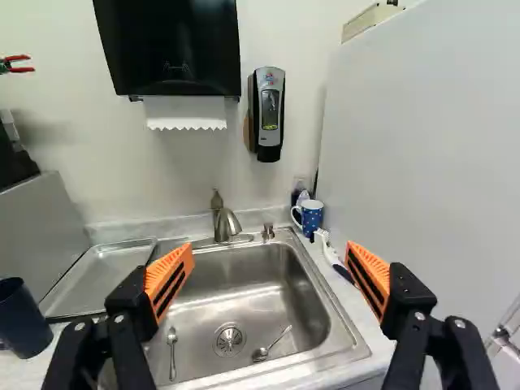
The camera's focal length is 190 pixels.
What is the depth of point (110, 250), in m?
0.701
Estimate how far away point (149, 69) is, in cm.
41.2
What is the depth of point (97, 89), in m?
0.559
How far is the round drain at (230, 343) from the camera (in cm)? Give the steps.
Actual span ≈ 10.1 cm
Edge pixels: (217, 329), (239, 352)
Apparent span = √((239 - 217)² + (352 - 329)²) = 32 px
Distance = focal length × actual span / apparent span = 190 × 10.1 / 32 = 60.0 cm
